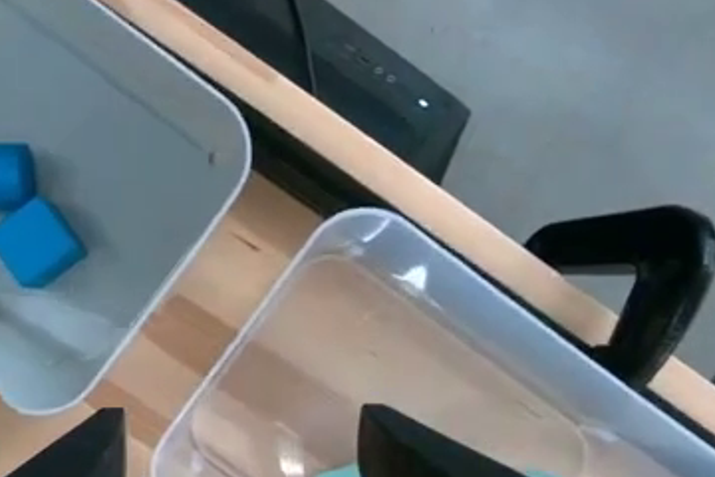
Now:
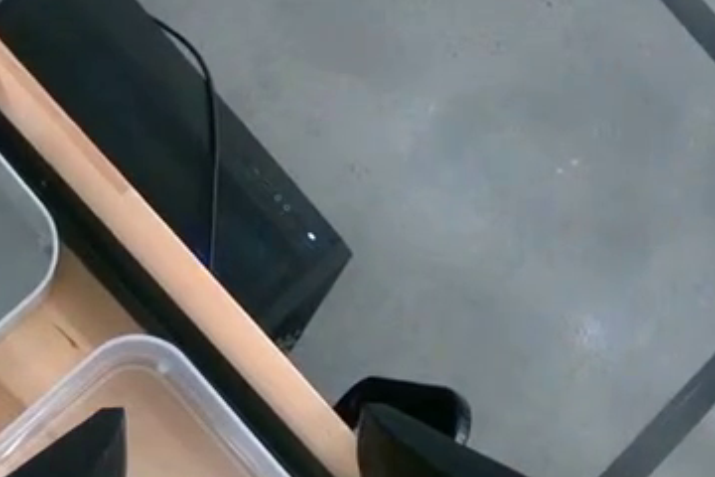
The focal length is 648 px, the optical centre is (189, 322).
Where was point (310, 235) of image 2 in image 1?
[422, 102]
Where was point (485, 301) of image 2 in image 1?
[608, 137]
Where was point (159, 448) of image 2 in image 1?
[366, 334]
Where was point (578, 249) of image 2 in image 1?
[711, 53]
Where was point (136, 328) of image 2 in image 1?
[315, 218]
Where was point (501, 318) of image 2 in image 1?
[630, 152]
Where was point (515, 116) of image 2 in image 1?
out of view
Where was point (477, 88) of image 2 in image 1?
out of view
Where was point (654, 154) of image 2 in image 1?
out of view
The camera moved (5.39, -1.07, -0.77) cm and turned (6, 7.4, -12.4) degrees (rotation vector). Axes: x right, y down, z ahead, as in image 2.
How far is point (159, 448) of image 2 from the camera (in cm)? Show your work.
Match in image 1: (366, 334)
Lens distortion: small
Corrected for the turn = (366, 334) rotated by (-6, -7.4, 12.4) degrees = (267, 429)
Shift in x = 267 - 159 = 108 px
Pixels from centre = 267 - 189 = 78 px
Depth = (focal length × move right - pixels from centre × move ahead) / shift = (648 × 5.39 - 78 × (-0.77)) / 108 = (3492.72 - (-60.06)) / 108 = 3552.78 / 108 = 32.9 cm
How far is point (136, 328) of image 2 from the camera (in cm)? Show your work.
Match in image 1: (315, 218)
Lens distortion: small
Corrected for the turn = (315, 218) rotated by (-6, -7.4, 12.4) degrees = (241, 307)
Shift in x = 241 - 136 = 105 px
Pixels from centre = 241 - 189 = 52 px
Depth = (focal length × move right - pixels from centre × move ahead) / shift = (648 × 5.39 - 52 × (-0.77)) / 105 = (3492.72 - (-40.04)) / 105 = 3532.76 / 105 = 33.6 cm
